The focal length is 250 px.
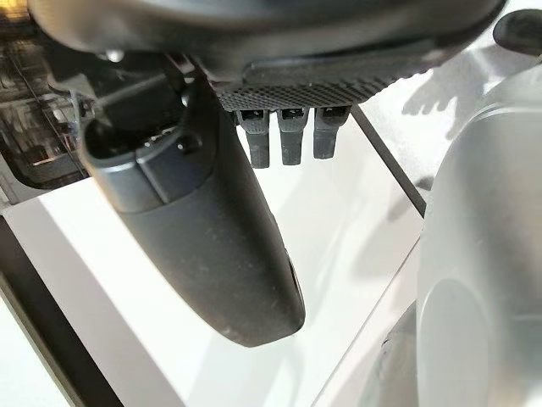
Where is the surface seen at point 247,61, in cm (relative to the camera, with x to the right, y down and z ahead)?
(-0.5, -3.0, 5.2)

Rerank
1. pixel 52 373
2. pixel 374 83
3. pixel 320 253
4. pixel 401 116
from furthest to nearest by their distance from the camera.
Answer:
pixel 401 116, pixel 320 253, pixel 52 373, pixel 374 83

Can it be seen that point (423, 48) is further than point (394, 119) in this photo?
No

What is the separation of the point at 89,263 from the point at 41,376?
11.9 centimetres

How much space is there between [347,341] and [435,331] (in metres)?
0.330

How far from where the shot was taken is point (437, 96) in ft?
2.153

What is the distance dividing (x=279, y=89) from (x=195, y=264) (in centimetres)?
5.8

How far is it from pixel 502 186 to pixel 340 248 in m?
0.422

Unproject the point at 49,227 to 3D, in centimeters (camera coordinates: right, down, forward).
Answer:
(-26.4, 1.9, 30.6)

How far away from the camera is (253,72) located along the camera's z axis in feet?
0.178

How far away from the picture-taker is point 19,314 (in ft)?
0.800

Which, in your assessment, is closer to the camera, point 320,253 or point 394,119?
point 320,253

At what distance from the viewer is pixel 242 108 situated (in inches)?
3.76

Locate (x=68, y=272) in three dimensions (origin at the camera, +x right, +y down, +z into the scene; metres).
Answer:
(-0.232, 0.070, 0.294)

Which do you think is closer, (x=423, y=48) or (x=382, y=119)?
(x=423, y=48)

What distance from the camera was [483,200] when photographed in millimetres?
138

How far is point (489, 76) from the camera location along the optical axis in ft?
1.898

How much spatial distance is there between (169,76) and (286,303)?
0.073 meters

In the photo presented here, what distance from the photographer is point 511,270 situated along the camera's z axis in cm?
12.3

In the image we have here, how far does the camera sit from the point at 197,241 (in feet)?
0.206

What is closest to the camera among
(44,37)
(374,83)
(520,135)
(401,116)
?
(44,37)

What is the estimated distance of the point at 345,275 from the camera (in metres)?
0.516

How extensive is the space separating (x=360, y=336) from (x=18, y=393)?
462mm
